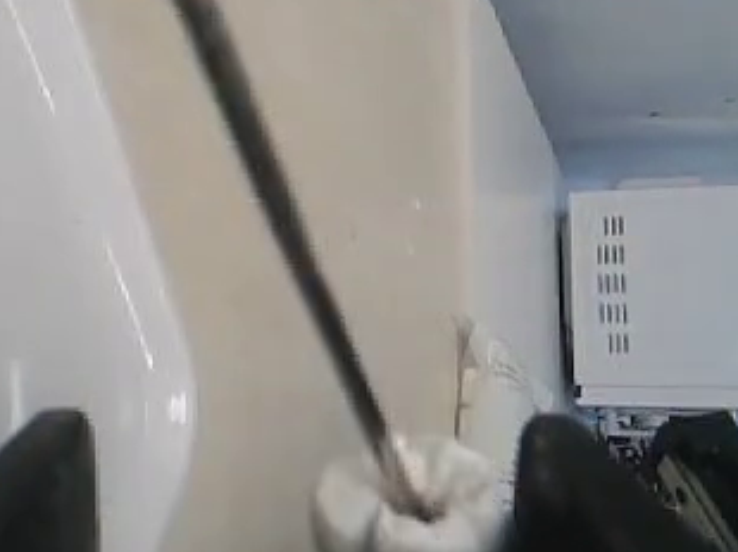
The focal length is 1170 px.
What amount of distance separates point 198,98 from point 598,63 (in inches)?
42.18

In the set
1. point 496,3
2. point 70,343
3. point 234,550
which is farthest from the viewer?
point 496,3

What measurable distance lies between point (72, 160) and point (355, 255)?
29.8 cm

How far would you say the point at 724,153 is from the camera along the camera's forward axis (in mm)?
1768

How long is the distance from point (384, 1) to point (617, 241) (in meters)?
0.930

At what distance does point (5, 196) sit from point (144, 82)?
0.093m

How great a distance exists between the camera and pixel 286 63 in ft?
1.583

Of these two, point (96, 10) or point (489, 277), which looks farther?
point (489, 277)

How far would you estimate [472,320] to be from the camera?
0.851 m

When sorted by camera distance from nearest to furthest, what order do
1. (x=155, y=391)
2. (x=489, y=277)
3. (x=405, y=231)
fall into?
1. (x=155, y=391)
2. (x=405, y=231)
3. (x=489, y=277)

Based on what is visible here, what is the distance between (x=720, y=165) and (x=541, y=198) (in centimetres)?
53.4

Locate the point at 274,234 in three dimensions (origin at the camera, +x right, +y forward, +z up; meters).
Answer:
(-0.037, 0.458, 0.016)

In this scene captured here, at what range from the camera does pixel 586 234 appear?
5.103ft

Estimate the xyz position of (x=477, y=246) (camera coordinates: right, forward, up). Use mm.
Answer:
(83, 911, 23)

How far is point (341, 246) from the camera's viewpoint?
550 mm

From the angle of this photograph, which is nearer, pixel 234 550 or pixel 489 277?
pixel 234 550

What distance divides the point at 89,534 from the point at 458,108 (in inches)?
31.31

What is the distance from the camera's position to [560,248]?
1612 mm

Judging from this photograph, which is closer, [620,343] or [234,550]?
[234,550]

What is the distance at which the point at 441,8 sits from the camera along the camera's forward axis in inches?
33.91

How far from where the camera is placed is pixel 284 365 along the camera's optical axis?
460mm

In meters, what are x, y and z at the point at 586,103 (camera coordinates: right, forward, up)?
(0.281, 1.522, 0.224)

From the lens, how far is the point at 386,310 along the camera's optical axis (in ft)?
2.075
